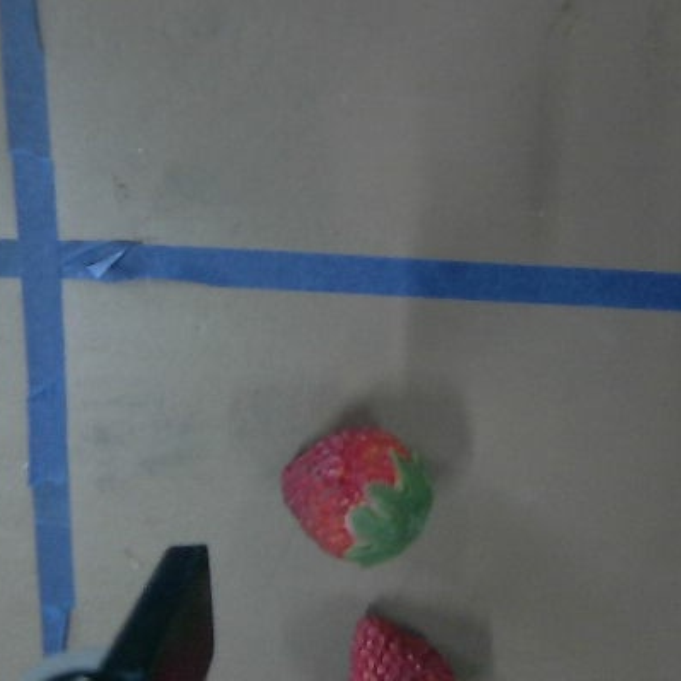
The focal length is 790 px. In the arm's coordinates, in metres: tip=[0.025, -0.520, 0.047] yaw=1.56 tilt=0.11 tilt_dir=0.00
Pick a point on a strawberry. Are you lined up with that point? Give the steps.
Strawberry: pixel (359, 494)
Going straight down, the gripper lands at: (437, 481)
Error right in the image: about -0.019 m
Error up in the image: about 0.003 m
Image right, in the arm's axes = (cos(yaw), sin(yaw)) = (cos(1.56), sin(1.56)) = (0.011, 1.000)
Image up, in the arm's axes = (-sin(yaw), cos(yaw)) = (-1.000, 0.011)
Move = error right * image right + error up * image up = -0.019 * (0.011, 1.000) + 0.003 * (-1.000, 0.011) = (-0.003, -0.019) m
Goal = tip + move = (0.025, -0.520) + (-0.003, -0.019) = (0.022, -0.539) m
Distance to move = sqrt((-0.003)^2 + (-0.019)^2) = 0.019 m
Lined up (within 0.02 m)? 0.019 < 0.02, so yes
